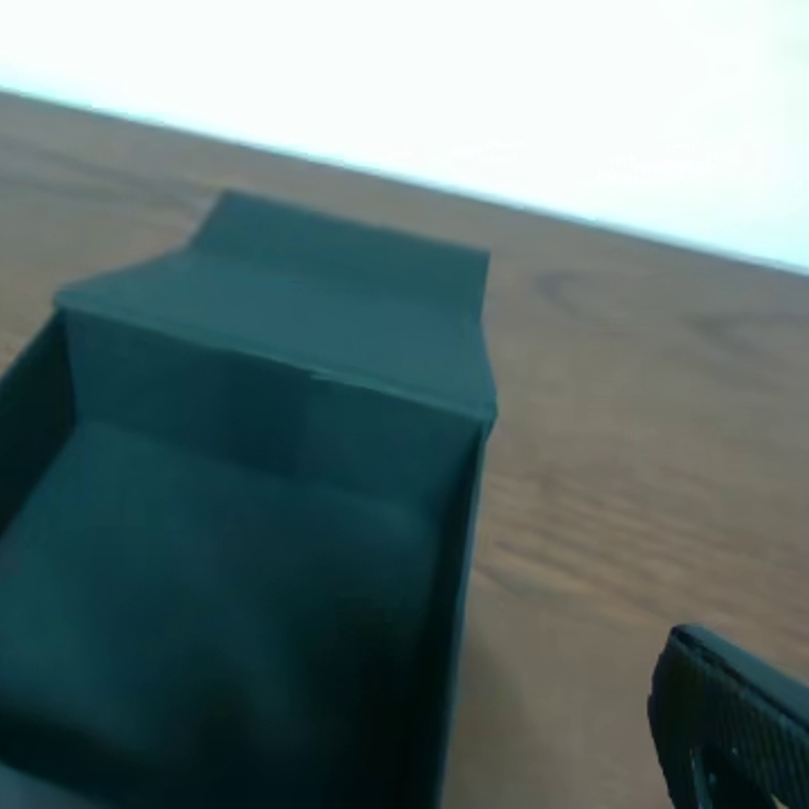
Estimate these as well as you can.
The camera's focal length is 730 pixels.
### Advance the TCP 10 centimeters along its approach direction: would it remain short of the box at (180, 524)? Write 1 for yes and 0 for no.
1

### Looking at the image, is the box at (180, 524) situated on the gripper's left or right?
left

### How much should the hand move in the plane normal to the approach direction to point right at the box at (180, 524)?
left 6.2 centimeters; down 12.9 centimeters

